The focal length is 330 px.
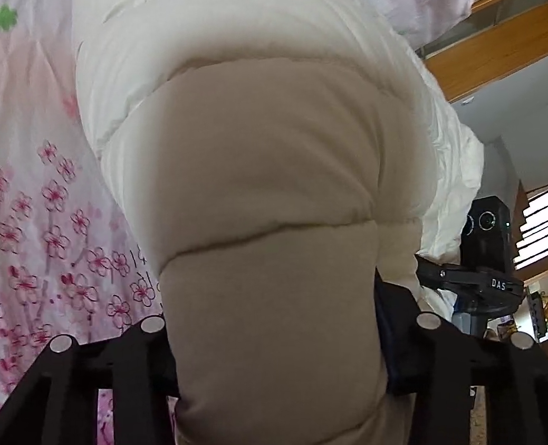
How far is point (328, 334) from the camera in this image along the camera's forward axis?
7.9cm

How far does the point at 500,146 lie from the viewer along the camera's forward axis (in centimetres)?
315.5

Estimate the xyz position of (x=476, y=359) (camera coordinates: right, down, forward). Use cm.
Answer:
(5.3, 3.9, 6.9)

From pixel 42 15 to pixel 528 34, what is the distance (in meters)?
1.978

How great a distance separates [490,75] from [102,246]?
1801mm

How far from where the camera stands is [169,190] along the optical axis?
8.9cm

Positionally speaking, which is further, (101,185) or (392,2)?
(392,2)

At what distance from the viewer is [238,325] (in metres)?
0.079

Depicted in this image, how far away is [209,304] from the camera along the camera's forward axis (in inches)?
3.22

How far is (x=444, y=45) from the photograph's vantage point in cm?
134.4

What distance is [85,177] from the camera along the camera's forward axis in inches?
5.43

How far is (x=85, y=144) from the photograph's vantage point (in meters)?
0.141

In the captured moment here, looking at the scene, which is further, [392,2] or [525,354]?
[392,2]

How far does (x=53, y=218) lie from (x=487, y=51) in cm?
185.8

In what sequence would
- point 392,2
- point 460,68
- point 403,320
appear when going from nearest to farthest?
1. point 403,320
2. point 392,2
3. point 460,68

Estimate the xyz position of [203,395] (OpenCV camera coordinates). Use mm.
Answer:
(-18, 44, 72)

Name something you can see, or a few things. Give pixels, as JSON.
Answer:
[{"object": "cream quilted puffer jacket", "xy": [252, 132]}]

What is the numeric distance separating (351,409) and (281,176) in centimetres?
6.5
